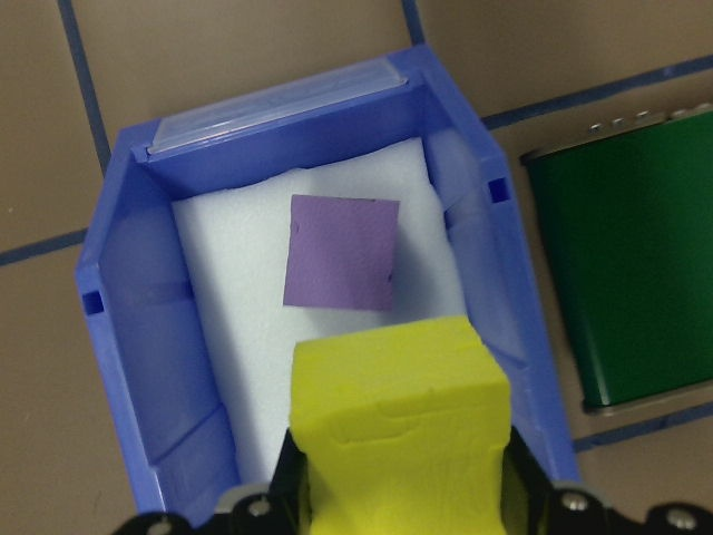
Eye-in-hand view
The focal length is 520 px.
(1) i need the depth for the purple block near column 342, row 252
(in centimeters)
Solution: About 30.6 centimeters
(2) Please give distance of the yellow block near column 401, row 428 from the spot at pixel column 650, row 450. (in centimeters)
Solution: About 35.2 centimeters
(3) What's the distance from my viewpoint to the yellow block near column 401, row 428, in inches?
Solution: About 5.2 inches
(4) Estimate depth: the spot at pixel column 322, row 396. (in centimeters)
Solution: About 13.8 centimeters
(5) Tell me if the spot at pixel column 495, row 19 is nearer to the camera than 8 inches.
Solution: No
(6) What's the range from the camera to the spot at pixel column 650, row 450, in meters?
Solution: About 0.396 meters
